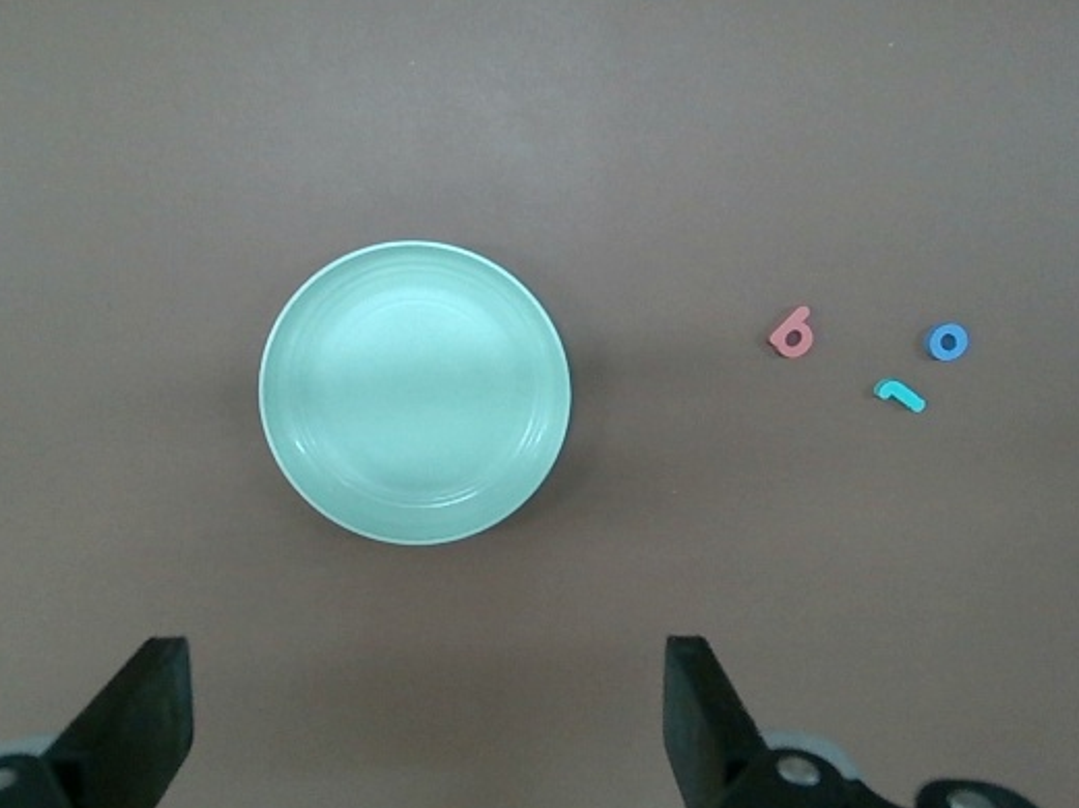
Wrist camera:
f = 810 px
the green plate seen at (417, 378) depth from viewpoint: 21 inches
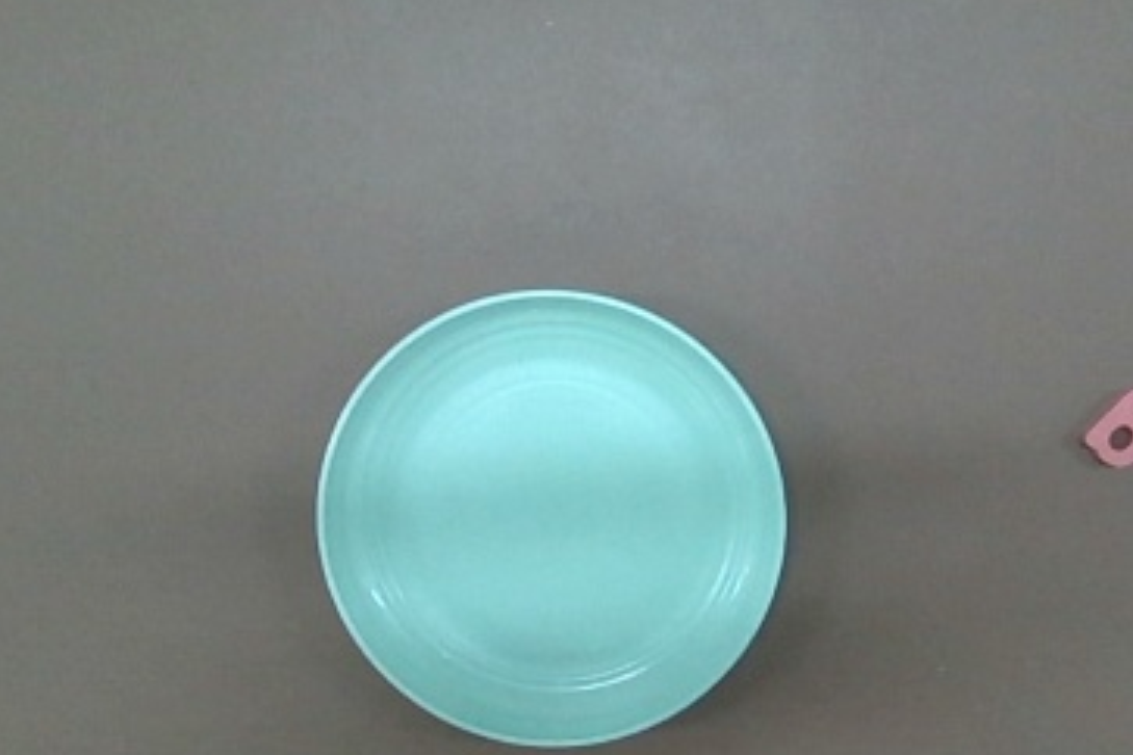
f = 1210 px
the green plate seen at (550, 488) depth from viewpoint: 21 inches
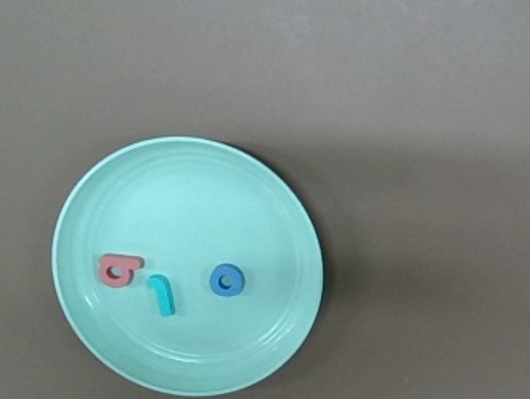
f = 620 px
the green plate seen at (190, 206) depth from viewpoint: 18 inches
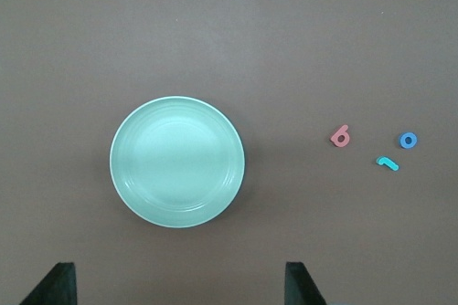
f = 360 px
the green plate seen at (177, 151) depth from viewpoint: 21 inches
